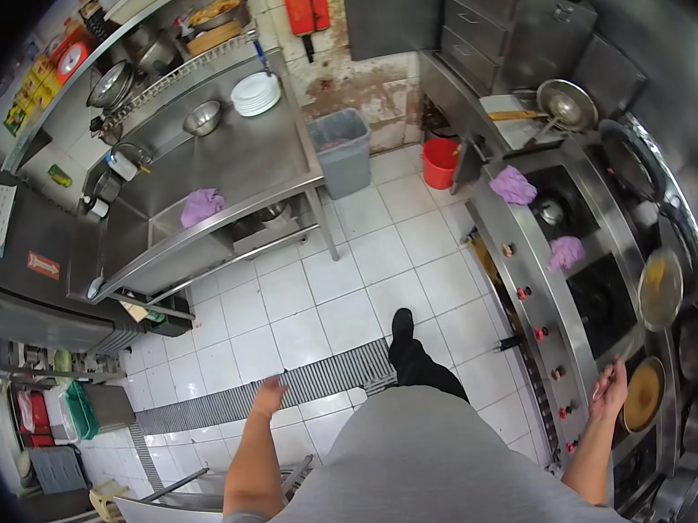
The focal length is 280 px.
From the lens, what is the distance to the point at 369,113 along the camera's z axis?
1.489m

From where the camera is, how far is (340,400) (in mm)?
1426

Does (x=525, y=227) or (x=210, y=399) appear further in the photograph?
(x=210, y=399)

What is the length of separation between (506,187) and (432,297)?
895 millimetres

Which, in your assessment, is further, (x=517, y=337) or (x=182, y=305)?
(x=182, y=305)

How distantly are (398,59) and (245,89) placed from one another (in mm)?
797

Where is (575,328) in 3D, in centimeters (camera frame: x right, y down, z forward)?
(72.6, 20.6, 64.6)

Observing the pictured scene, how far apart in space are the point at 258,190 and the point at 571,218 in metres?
1.103

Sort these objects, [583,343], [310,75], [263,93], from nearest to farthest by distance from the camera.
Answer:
[583,343]
[263,93]
[310,75]

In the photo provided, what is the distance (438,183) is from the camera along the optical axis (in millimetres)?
1730

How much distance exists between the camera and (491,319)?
143.7 centimetres

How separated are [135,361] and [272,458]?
2154 millimetres

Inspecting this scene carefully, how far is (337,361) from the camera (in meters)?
1.512

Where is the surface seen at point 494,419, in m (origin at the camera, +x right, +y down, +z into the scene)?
(0.869, 0.951, 1.296)

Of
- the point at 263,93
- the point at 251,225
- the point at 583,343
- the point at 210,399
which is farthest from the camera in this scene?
the point at 210,399

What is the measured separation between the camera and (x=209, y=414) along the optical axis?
159.8 cm

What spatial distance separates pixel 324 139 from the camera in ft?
4.805

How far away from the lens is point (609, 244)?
2.345 feet

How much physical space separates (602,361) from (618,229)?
0.524 metres

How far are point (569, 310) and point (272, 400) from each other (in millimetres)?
922

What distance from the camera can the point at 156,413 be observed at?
5.163ft

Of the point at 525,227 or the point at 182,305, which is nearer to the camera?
the point at 525,227

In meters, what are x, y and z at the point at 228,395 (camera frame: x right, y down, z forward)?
(-0.843, 0.887, 1.591)
